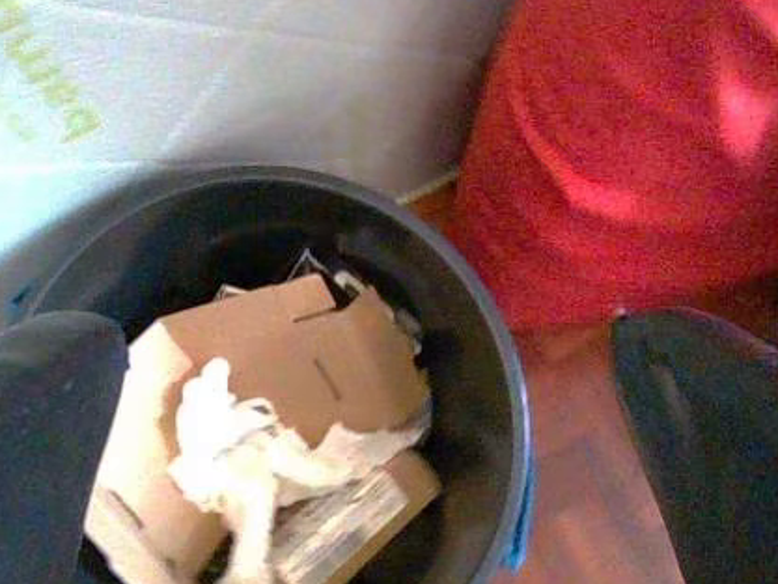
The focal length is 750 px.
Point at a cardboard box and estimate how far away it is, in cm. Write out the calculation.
Pixel: (323, 542)
Opposite edges: (321, 498), (376, 554)
Span in pixels = √((376 − 321)² + (554 − 498)²) = 78 px
Actual span ≈ 5.3 cm
Distance from the camera = focal length × actual span ÷ span in pixels = 750 × 5.3 ÷ 78 = 51.0 cm
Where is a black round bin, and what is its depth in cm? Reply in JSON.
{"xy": [208, 228], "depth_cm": 48.6}
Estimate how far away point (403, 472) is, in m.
0.533
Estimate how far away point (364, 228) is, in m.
0.468
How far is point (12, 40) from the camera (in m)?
0.295
